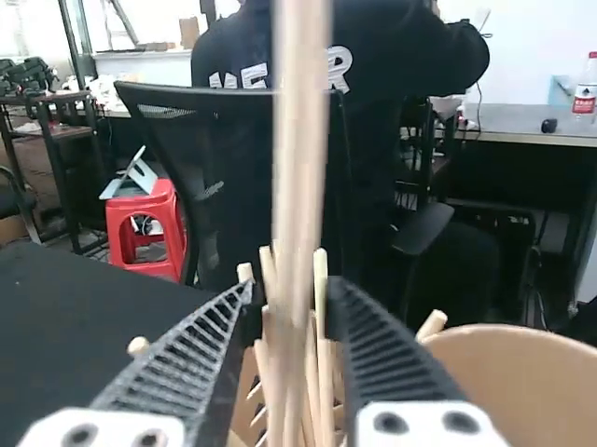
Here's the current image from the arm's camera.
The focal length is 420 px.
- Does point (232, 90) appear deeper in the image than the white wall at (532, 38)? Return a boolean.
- False
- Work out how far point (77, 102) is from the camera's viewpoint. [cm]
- 200 cm.
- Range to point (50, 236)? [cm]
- 211 cm.
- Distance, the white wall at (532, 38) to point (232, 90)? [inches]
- 60 in.
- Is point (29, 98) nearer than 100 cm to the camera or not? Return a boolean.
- False
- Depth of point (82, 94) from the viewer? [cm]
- 196 cm.
